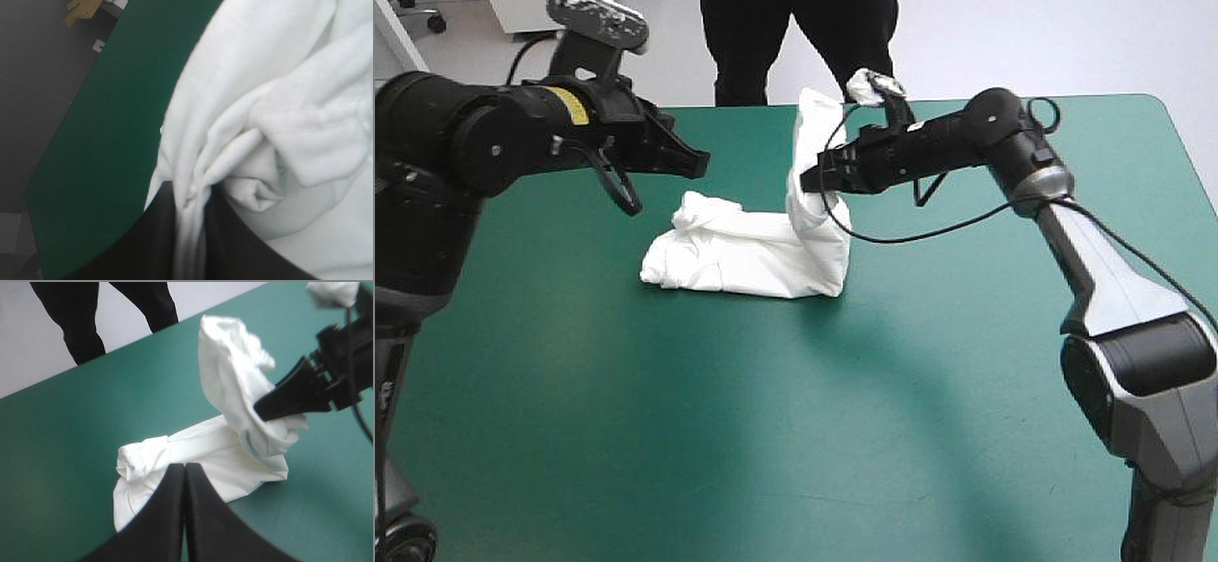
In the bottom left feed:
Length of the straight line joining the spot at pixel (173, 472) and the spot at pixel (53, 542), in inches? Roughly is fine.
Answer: 18 in.
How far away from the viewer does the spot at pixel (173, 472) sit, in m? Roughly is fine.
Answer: 0.11 m.
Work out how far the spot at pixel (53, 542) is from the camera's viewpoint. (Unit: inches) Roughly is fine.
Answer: 18 in.
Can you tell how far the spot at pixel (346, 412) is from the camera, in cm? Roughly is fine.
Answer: 51 cm.
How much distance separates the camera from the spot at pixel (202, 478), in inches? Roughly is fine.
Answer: 4 in.
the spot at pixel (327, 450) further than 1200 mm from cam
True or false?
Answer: False.
